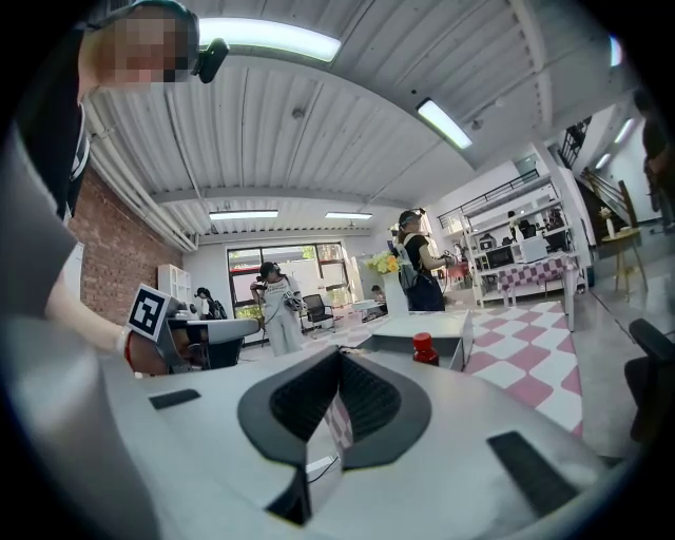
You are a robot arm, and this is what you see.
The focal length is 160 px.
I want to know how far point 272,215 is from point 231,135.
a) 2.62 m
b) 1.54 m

b)

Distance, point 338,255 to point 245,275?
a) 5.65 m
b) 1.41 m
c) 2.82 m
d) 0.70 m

c)

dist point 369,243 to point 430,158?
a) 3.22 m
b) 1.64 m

a)

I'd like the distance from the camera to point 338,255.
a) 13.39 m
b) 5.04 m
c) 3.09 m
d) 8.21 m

b)

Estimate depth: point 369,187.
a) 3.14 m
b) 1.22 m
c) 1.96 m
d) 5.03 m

a)

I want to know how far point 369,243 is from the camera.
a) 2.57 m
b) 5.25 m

b)

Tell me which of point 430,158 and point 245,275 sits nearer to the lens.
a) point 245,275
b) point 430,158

b)

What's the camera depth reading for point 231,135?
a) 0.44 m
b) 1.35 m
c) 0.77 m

b)

